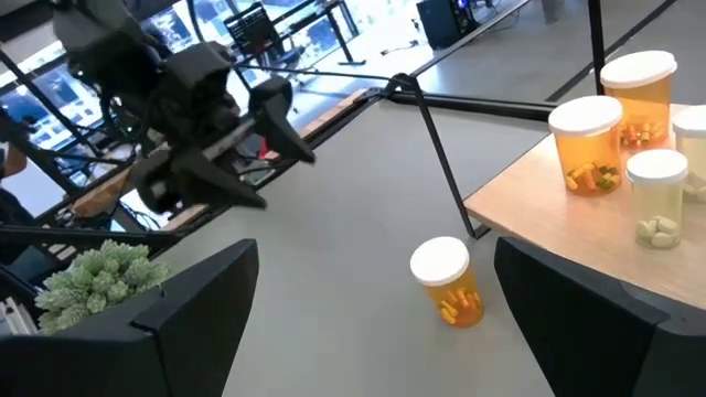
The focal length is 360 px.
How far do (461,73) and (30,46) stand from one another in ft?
11.157

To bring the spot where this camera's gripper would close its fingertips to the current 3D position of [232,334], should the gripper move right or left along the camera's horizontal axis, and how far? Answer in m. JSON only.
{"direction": "left", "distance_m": 0.040}

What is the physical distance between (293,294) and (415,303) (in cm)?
15.3

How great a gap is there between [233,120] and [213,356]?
0.293 metres

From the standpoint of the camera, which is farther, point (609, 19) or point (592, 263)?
point (609, 19)

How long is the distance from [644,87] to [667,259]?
0.429ft

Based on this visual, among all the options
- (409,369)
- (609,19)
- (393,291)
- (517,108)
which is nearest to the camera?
(409,369)

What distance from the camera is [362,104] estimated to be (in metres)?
0.796

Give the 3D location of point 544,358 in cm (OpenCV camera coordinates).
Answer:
(4.8, 4.0, 8.9)

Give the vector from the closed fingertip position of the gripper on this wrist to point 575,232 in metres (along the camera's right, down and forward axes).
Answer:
(0.158, 0.007, 0.160)

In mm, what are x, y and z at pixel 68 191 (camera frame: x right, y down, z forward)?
(-1465, -34, 1853)

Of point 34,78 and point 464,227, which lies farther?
point 34,78

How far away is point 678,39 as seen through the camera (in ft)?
5.907

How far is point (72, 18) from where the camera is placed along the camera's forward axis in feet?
0.890

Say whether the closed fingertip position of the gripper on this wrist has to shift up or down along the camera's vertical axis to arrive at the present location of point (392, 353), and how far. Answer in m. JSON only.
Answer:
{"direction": "down", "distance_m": 0.117}

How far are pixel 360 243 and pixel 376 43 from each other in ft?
11.449

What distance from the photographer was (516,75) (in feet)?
7.273

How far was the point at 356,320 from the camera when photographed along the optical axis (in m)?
0.358

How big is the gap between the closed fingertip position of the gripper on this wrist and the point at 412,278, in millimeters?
273

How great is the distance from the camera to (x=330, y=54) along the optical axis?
3523mm

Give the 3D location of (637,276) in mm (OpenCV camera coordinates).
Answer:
(181, 50, 225)

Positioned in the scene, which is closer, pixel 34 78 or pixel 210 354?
pixel 210 354

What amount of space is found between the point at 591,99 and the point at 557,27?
2.814 meters

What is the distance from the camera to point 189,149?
0.295 metres

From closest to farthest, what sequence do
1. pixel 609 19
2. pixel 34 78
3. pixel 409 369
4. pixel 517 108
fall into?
pixel 409 369
pixel 517 108
pixel 609 19
pixel 34 78

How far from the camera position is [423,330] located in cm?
31.8

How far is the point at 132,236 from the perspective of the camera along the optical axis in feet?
2.078
